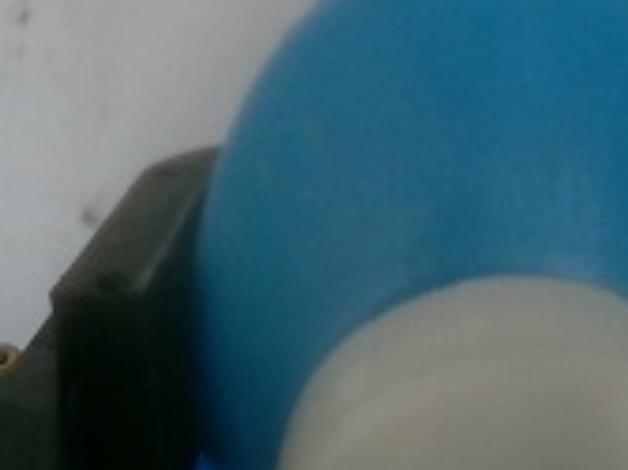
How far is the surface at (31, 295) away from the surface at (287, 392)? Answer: Approximately 275 millimeters.
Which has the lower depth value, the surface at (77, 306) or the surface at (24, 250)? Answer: The surface at (77, 306).
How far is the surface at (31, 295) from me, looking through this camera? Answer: Approximately 329 millimeters.
